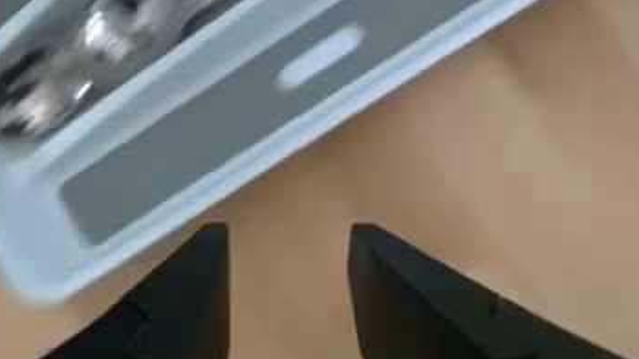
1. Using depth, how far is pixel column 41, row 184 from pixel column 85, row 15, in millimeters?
84 mm
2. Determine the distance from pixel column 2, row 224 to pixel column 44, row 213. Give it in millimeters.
28 mm
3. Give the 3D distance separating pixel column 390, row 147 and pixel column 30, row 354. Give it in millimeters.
204 mm
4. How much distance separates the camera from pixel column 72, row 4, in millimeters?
263 mm
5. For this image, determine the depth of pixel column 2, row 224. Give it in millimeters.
247 mm
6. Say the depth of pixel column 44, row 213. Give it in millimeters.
274 mm
